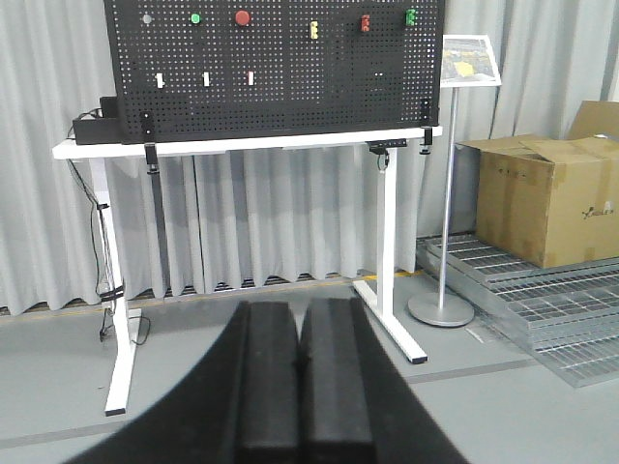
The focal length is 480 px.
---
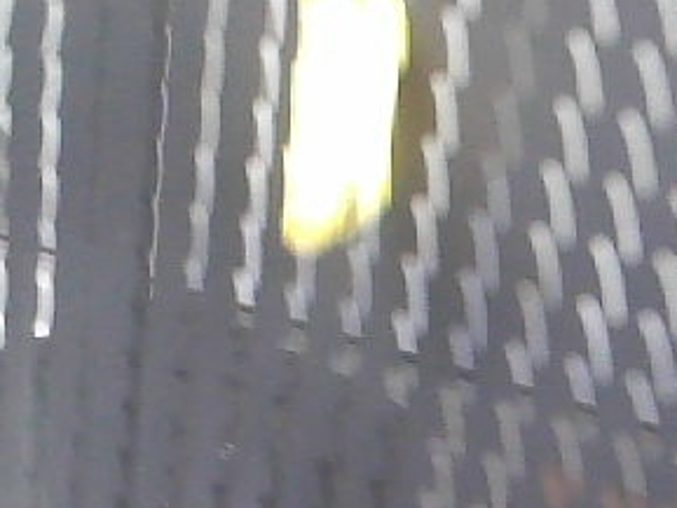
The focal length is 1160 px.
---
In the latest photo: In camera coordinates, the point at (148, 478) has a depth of thirty-six centimetres.
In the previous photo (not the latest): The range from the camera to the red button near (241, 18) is one hundred thirty-four centimetres.
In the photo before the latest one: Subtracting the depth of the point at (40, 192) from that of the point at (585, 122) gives thirty-three centimetres.
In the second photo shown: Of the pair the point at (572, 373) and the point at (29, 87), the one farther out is the point at (29, 87).
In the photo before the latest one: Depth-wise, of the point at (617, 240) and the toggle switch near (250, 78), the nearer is the toggle switch near (250, 78).
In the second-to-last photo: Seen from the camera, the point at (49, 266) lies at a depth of two hundred eight centimetres.
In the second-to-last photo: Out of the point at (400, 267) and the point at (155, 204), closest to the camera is the point at (155, 204).
